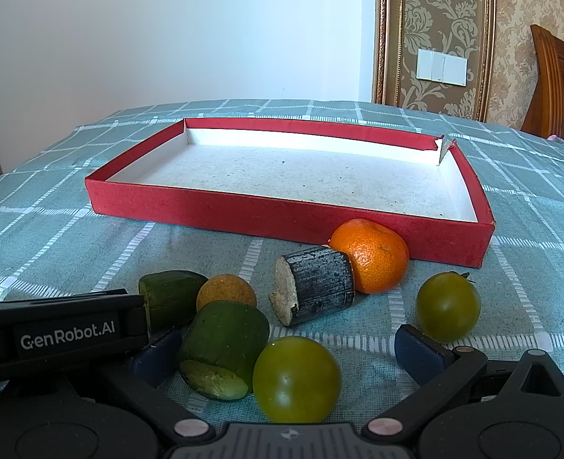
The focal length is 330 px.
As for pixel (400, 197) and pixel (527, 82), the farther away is pixel (527, 82).
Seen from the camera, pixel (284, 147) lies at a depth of thirty-six centimetres.
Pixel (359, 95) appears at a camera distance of eighty-seven centimetres.
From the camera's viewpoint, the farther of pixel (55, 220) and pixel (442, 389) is pixel (55, 220).
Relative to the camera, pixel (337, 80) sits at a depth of eighty-five centimetres.
